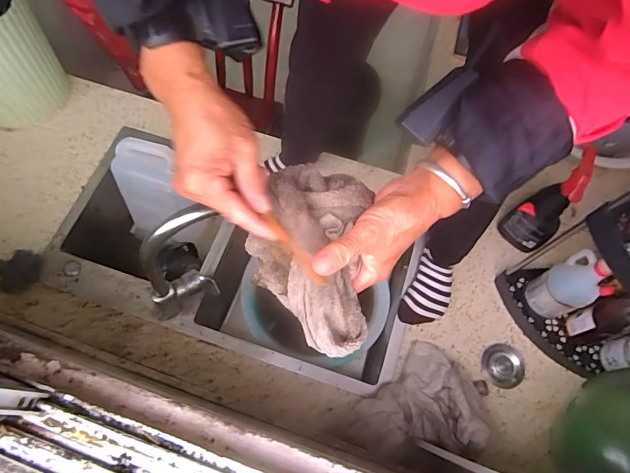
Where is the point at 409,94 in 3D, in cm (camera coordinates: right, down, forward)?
(43.3, -64.9, 199.0)

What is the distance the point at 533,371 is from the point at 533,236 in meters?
0.263

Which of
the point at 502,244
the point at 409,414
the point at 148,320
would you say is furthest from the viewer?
the point at 502,244

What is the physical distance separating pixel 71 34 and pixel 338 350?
2.100 m

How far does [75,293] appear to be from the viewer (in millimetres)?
860

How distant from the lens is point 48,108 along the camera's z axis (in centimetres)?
101.1

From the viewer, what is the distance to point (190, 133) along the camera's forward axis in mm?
322

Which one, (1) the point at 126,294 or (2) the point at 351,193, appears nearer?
(2) the point at 351,193

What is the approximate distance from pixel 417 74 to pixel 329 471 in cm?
191.4

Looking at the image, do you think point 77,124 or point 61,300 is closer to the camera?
point 61,300

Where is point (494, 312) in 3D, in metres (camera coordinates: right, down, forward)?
(0.362, 0.153, 0.860)

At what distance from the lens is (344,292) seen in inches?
14.19

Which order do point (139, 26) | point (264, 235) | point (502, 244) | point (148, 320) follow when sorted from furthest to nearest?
point (502, 244) → point (148, 320) → point (264, 235) → point (139, 26)

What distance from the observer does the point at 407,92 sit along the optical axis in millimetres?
1992

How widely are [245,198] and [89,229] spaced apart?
2.597 ft

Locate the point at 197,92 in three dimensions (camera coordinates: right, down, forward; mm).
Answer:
(-86, -105, 318)

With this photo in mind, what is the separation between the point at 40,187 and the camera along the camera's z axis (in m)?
0.962

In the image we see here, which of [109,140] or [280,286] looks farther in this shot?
[109,140]

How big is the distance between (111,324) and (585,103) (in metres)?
0.835

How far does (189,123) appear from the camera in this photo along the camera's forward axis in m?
0.322

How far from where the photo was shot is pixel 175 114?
33.3cm

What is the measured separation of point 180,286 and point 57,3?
5.266 ft

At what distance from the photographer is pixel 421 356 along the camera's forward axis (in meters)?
0.795
